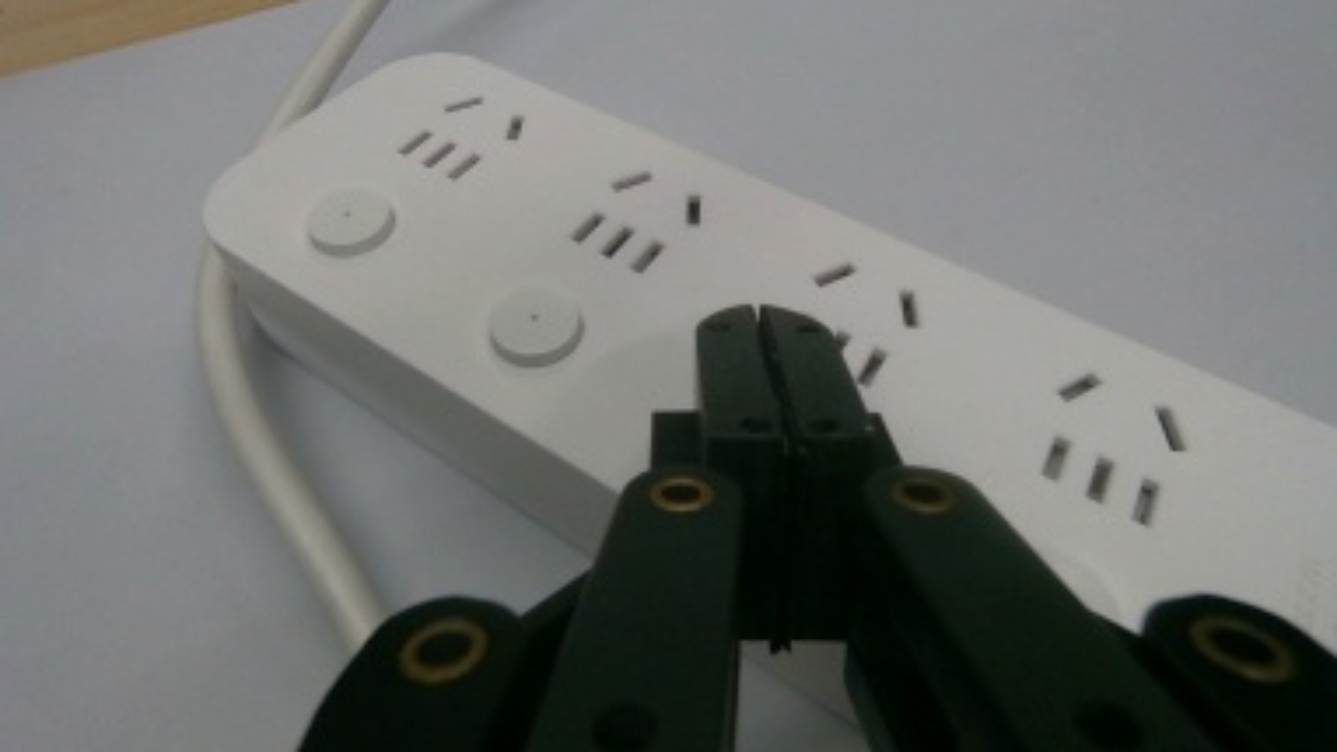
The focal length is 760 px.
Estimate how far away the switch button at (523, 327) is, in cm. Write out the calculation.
True span ≈ 1.5 cm
Opposite edges: (488, 327), (582, 327)
Span in pixels = 582 - 488 = 94 px
Distance from the camera = focal length × true span / span in pixels = 760 × 1.5 / 94 = 12.1 cm
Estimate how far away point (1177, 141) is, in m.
0.20
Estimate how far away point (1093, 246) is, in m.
0.17
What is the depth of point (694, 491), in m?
0.07
